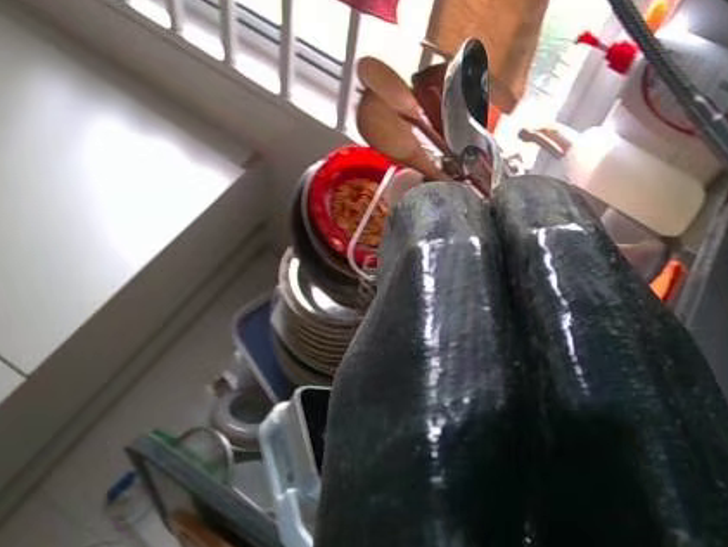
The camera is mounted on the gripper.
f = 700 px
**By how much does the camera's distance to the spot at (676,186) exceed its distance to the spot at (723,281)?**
About 13.1 centimeters.

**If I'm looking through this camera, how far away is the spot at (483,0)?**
About 69.6 centimeters.

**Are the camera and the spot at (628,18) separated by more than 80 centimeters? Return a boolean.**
False

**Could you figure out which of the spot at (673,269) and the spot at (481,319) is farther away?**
The spot at (673,269).

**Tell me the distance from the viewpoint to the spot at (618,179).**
About 69.6 centimeters.

